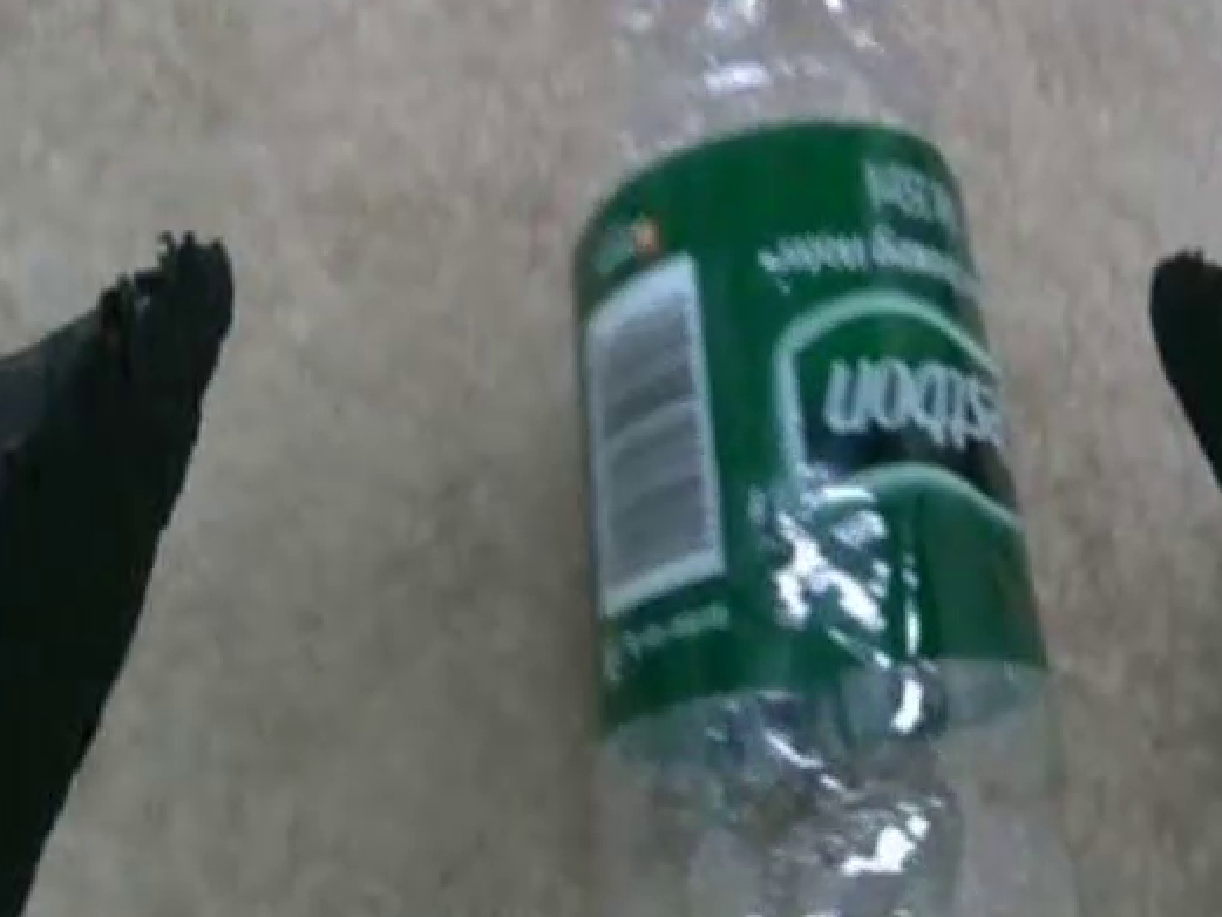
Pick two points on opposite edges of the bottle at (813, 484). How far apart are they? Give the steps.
True size: about 5.4 cm
Opposite edges: (590, 514), (1004, 460)
Size in pixels = sqrt((1004 - 590)^2 + (514 - 460)^2) = 418 px
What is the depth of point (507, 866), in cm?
17.2
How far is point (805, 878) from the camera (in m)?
0.131
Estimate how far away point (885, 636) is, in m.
0.133
